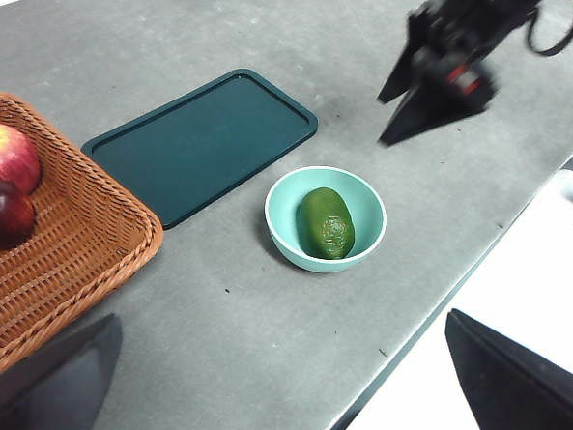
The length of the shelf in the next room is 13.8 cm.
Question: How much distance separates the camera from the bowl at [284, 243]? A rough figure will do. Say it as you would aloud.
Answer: Forty-two centimetres.

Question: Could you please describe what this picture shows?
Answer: A grey tabletop holds a woven basket with red fruit, a dark tray and a light teal bowl with a green avocado-like item in it, with a black robotic gripper at the upper right.

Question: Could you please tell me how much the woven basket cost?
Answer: Sorry, I can't tell its price.

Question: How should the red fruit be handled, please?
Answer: Gently, to avoid bruising it.

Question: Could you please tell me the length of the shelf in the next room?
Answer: The shelf in the next room is 13.8 cm long.

